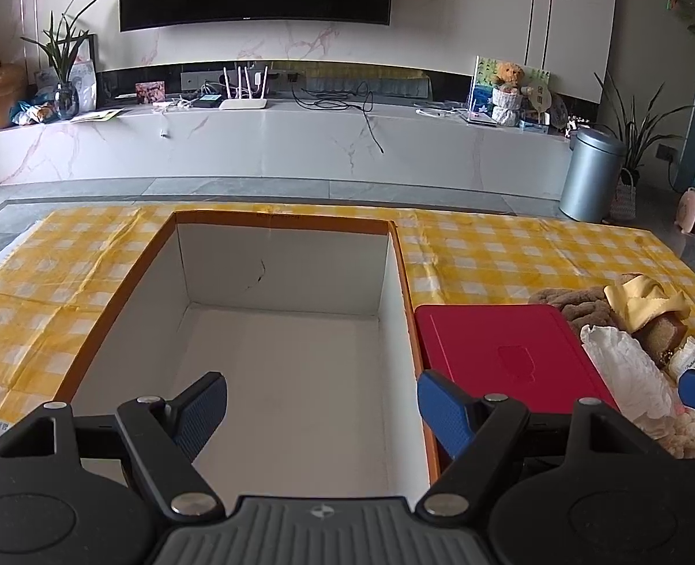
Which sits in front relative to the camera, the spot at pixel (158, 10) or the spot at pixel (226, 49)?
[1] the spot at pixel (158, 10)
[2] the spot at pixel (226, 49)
[1] the spot at pixel (158, 10)
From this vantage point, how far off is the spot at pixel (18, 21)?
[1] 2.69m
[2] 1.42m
[2] 1.42m
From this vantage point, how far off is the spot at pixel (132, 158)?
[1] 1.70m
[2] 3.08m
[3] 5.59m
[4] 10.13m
[1] 1.70m
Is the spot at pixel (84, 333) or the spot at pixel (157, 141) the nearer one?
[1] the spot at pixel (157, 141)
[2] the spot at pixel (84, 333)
[2] the spot at pixel (84, 333)
